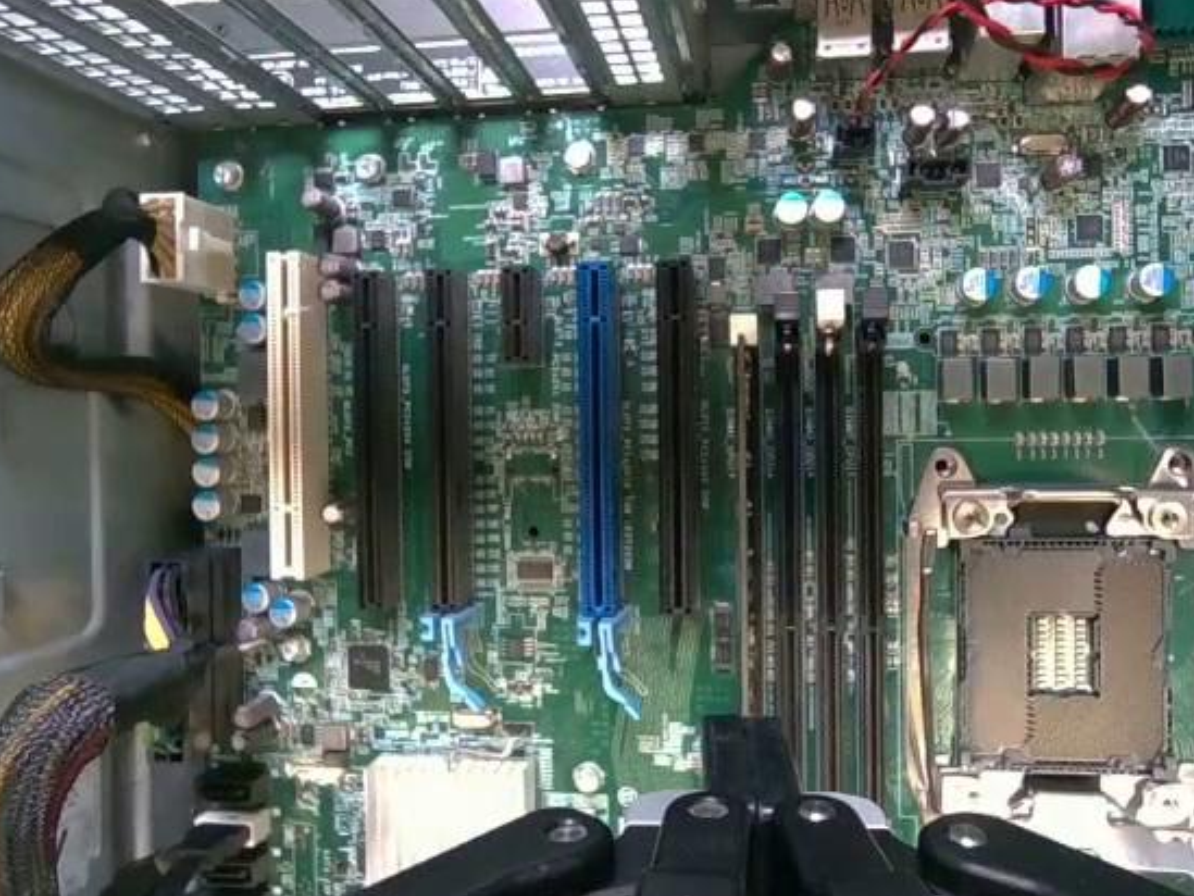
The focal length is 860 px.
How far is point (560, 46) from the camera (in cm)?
19.4
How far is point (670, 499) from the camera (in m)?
0.216
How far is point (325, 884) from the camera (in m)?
0.238
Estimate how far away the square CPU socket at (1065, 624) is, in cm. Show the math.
Real size: about 5.7 cm
Endpoints: (1065, 542), (1065, 768)
Size in pixels = 768 - 542 = 226 px
Depth = focal length * real size / size in pixels = 860 * 5.7 / 226 = 21.7 cm
